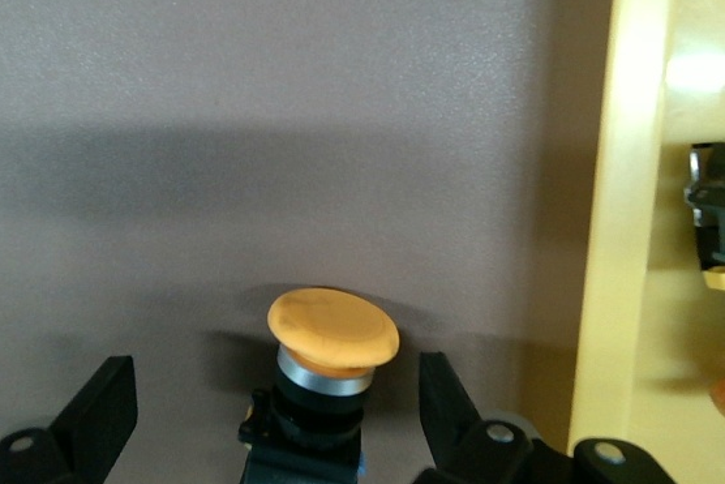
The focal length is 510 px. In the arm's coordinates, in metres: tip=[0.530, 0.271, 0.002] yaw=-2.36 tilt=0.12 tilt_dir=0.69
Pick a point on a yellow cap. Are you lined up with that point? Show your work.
Yellow cap: at (331, 329)
Where the gripper would land: (277, 365)
Error right in the picture ≈ 0.019 m
Error up in the picture ≈ 0.021 m
Picture right, in the arm's axes = (cos(yaw), sin(yaw)) = (cos(-2.36), sin(-2.36)) = (-0.710, -0.704)
Picture up, in the arm's axes = (-sin(yaw), cos(yaw)) = (0.704, -0.710)
Move = error right × picture right + error up × picture up = 0.019 × (-0.710, -0.704) + 0.021 × (0.704, -0.710) = (0.001, -0.028) m
Target = tip + move = (0.530, 0.271) + (0.001, -0.028) = (0.531, 0.243) m
Length of the move = √(0.001² + (-0.028)²) = 0.028 m
Lined up (within 0.02 m)? 0.028 ≥ 0.02, so no
